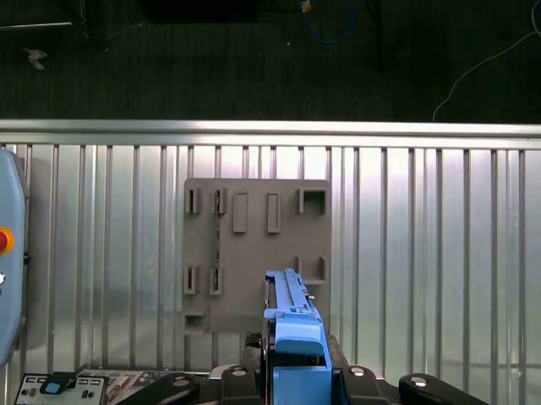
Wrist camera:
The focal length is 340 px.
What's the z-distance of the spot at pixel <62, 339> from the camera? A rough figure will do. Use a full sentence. The distance between the lens and the spot at pixel <62, 339> is 0.48 meters.
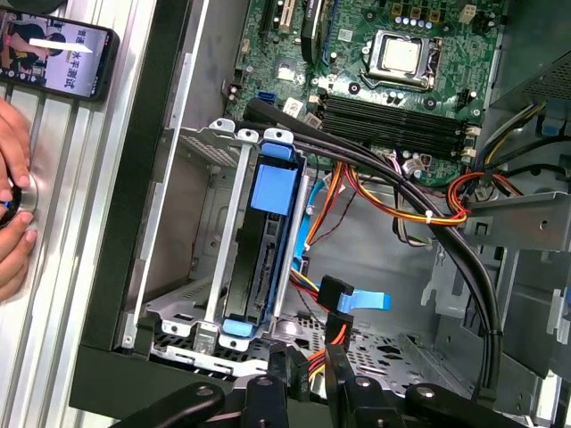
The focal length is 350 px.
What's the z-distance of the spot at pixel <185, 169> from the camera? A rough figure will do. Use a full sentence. The distance between the lens and the spot at pixel <185, 169> is 0.28 meters.
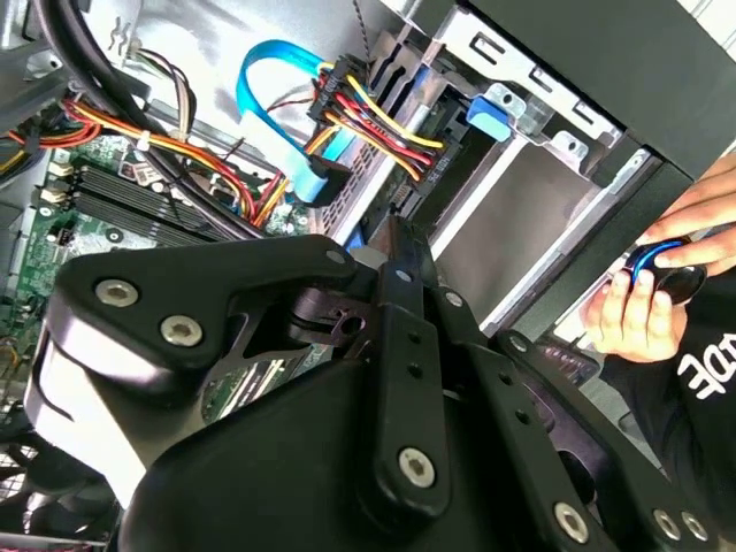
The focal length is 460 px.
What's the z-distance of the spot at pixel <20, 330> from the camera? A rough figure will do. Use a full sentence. The distance between the lens and the spot at pixel <20, 330> is 0.36 meters.
